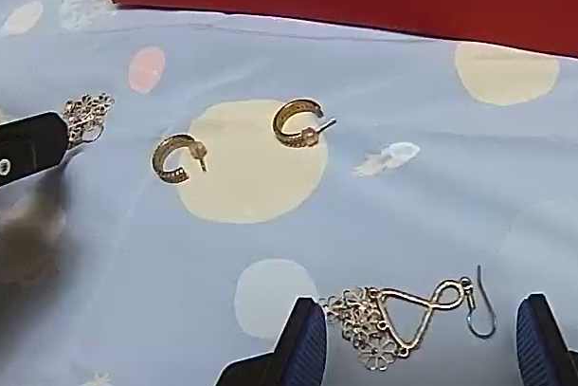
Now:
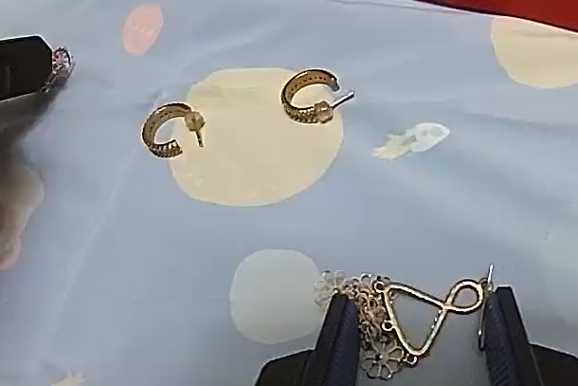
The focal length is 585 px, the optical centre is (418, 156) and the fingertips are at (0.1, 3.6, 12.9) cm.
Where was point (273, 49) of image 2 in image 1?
[263, 83]
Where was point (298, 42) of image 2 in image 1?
[285, 75]
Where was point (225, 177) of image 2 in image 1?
[226, 198]
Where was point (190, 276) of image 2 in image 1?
[199, 284]
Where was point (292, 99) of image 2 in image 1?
[282, 127]
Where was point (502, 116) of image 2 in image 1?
[466, 132]
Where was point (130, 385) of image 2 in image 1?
[149, 380]
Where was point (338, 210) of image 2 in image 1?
[326, 223]
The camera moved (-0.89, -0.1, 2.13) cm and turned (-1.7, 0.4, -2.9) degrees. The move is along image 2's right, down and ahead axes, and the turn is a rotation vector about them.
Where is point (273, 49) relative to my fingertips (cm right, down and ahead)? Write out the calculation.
In image 1: (263, 83)
Lens distortion: too large to triangulate
Depth by eye ~ 17.6 cm
Right of the camera ~ -4.5 cm
Down from the camera ~ -3.3 cm
Offset = (right, down, depth) - fingertips = (-4.5, -3.3, 17.6) - (0.1, 3.6, 12.9) = (-4.6, -6.9, 4.7) cm
Would the fingertips close on that exact spot? no
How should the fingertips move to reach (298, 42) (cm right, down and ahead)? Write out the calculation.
In image 1: (285, 75)
Lens distortion: too large to triangulate
Depth by eye ~ 17.6 cm
Right of the camera ~ -3.7 cm
Down from the camera ~ -3.6 cm
Offset = (right, down, depth) - fingertips = (-3.7, -3.6, 17.6) - (0.1, 3.6, 12.9) = (-3.8, -7.2, 4.7) cm
Would the fingertips close on that exact spot? no
